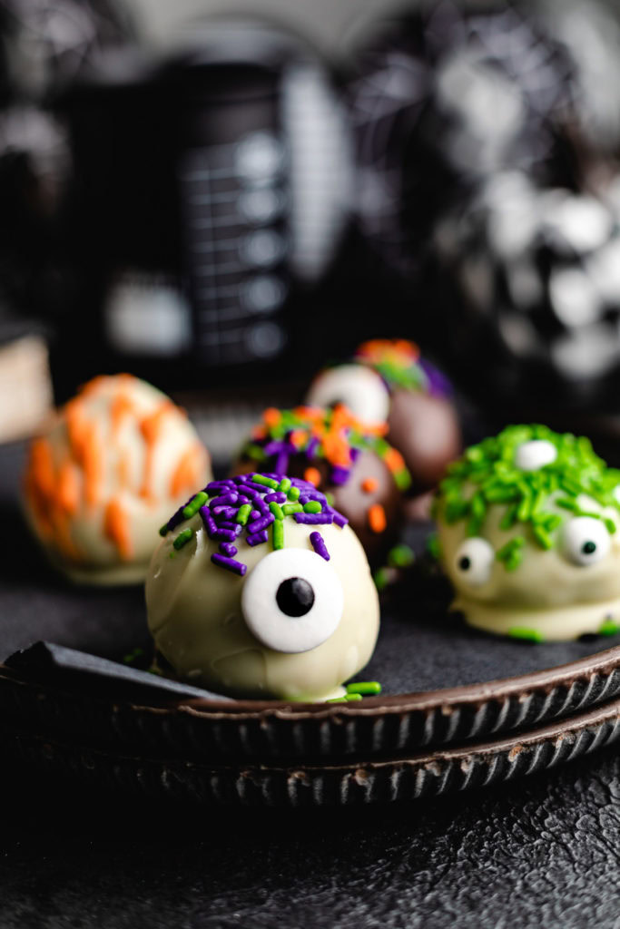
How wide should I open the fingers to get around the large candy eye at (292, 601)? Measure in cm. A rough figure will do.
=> 2 cm
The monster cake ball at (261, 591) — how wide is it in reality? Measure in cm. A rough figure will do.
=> 4 cm
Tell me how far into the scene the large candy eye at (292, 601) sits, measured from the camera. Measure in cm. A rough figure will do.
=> 28 cm
